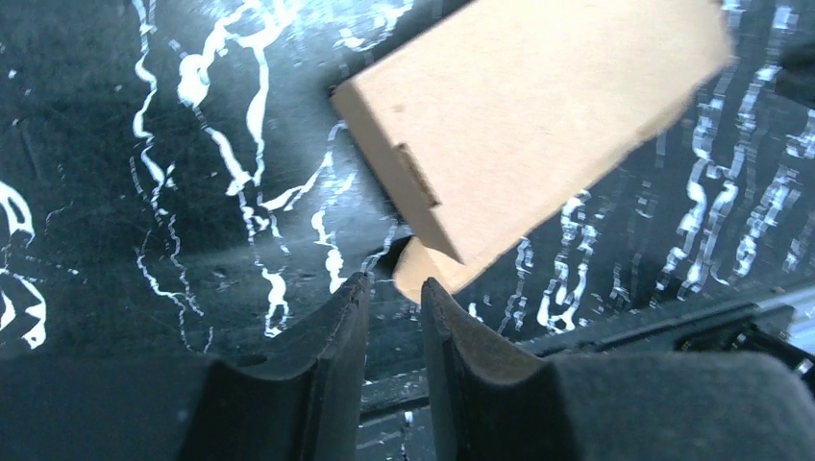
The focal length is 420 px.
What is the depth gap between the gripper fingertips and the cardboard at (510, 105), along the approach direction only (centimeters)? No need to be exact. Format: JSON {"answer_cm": 7}
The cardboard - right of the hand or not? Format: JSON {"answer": true}
